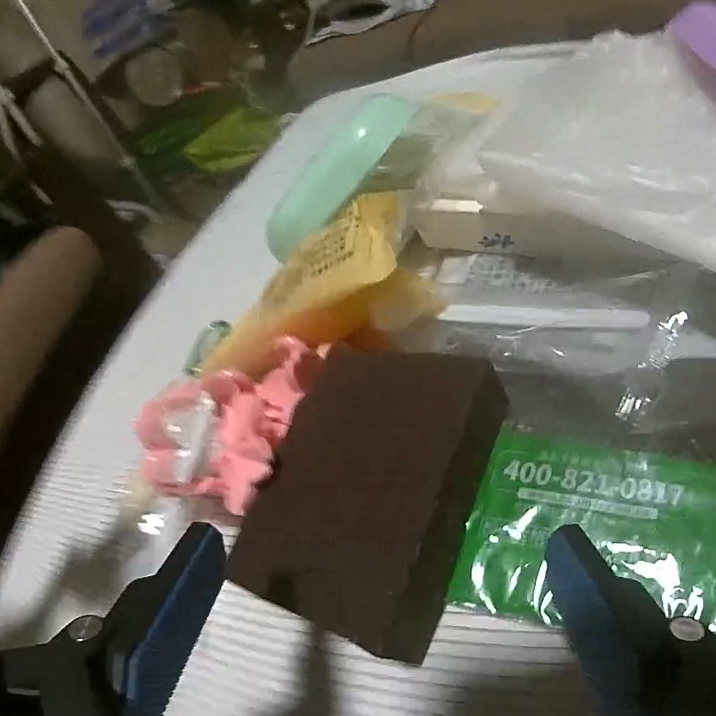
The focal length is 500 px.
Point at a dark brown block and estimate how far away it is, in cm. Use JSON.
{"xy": [380, 493], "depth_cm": 14.6}
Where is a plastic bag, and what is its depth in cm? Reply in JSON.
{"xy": [637, 179], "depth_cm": 14.9}
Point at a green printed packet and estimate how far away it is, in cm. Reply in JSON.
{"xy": [677, 517], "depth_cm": 13.0}
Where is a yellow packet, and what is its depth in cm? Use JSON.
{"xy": [344, 251], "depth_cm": 17.4}
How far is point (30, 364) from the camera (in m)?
0.619
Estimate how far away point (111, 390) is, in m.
0.312
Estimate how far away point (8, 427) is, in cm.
58.0
